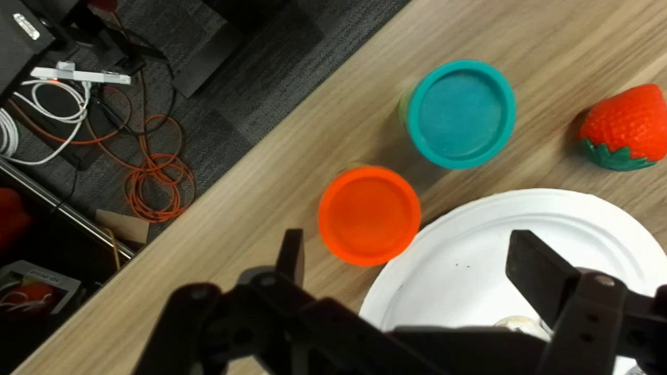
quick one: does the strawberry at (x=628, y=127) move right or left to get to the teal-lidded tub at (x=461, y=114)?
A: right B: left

B

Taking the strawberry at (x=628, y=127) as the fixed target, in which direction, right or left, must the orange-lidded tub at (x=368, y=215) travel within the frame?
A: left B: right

B

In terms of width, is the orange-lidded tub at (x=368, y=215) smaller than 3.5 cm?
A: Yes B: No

B

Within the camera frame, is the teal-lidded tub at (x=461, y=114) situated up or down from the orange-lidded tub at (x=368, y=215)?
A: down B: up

B

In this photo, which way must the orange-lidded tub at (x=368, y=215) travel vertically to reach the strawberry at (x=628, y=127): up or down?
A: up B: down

A

